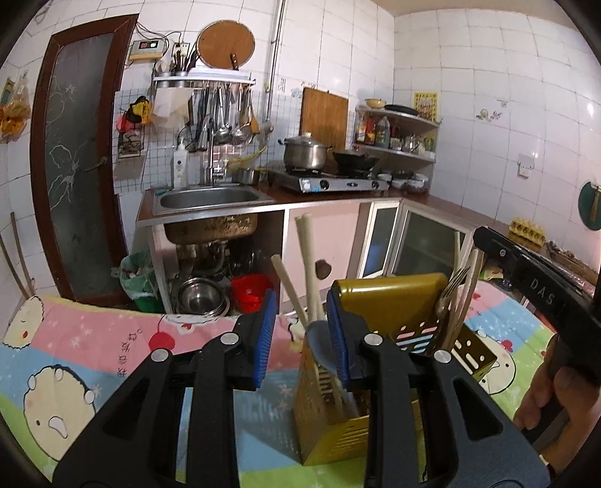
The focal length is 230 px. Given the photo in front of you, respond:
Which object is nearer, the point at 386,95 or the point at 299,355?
the point at 299,355

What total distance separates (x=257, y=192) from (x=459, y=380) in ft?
3.786

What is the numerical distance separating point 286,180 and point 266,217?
0.225 m

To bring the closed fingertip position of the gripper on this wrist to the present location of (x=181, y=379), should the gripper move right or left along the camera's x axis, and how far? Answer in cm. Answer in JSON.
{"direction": "left", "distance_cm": 3.9}

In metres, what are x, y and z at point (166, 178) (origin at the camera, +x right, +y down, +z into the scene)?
(-0.772, -0.352, 1.149)

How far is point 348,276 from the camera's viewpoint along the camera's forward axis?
5.130 feet

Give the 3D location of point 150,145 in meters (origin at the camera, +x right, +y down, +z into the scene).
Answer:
(-0.834, -0.522, 1.022)

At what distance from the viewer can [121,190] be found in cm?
101.0

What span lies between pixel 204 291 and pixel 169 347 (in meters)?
0.912

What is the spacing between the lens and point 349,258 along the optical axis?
59.58 inches

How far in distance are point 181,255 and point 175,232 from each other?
554mm

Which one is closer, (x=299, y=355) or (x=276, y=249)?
(x=299, y=355)

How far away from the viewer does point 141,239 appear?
1178 mm

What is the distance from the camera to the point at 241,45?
102.3 cm

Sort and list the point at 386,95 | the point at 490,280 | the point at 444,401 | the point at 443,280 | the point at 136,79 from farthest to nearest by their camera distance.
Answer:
1. the point at 386,95
2. the point at 490,280
3. the point at 136,79
4. the point at 443,280
5. the point at 444,401

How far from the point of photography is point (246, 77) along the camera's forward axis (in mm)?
1128

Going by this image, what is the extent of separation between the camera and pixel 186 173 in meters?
1.174

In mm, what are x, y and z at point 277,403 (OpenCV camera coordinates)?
(-25, 176, 202)

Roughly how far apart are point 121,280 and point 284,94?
147.5 cm

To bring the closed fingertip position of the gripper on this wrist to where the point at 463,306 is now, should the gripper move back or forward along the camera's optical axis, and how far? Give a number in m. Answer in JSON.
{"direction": "forward", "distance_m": 0.037}

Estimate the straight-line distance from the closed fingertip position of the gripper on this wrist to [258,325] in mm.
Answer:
47

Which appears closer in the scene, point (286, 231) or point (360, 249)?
point (286, 231)

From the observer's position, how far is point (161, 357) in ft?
0.198

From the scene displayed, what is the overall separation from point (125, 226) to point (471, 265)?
1512mm

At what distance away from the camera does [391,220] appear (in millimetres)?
1515

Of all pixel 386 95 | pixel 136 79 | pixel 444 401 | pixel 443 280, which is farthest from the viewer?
pixel 386 95

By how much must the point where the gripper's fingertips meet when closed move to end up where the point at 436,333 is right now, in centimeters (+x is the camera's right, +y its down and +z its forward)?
(13.2, 5.6, 5.3)
